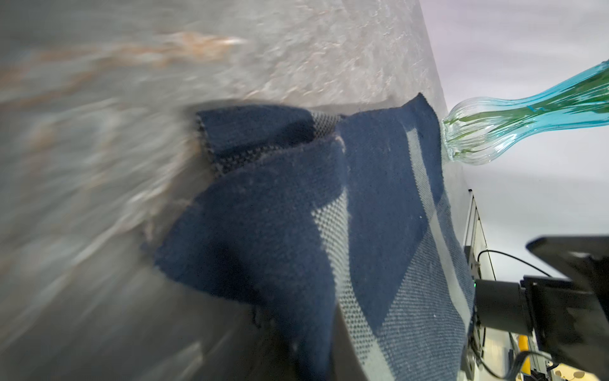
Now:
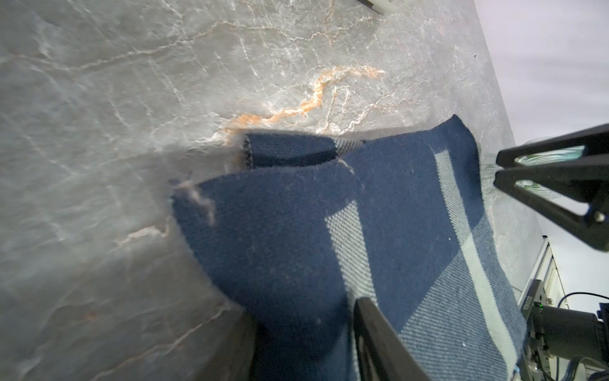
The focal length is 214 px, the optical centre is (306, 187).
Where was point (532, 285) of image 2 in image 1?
[467, 255]
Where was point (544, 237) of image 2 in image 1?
[470, 191]
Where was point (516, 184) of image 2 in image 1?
moved
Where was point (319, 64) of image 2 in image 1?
out of view
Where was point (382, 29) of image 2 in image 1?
out of view
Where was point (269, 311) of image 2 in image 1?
moved
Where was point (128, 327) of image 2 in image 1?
out of view
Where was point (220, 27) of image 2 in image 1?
out of view
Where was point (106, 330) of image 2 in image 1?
out of view
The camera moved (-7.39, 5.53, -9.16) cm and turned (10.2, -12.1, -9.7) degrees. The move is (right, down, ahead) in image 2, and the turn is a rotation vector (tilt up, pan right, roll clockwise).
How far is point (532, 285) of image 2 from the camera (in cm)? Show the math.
Same point in image 1: (467, 255)
Lens distortion: small, but non-square pixels can throw off triangulation
Estimated depth: about 35.3 cm
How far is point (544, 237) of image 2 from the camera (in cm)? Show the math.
Same point in image 1: (470, 191)
Lens distortion: small
Corrected for the turn = (470, 191) rotated by (-10.2, 12.1, 9.7) degrees = (558, 275)
Parallax in y = 275 - 237 = 38 px
Pixels from centre = 275 - 187 = 88 px
Depth = (focal length * move down - pixels from centre * move ahead) / parallax = (214 * 5.53 - 88 * (-9.16)) / 38 = (1183.42 - (-806.08)) / 38 = 1989.5 / 38 = 52.4 cm
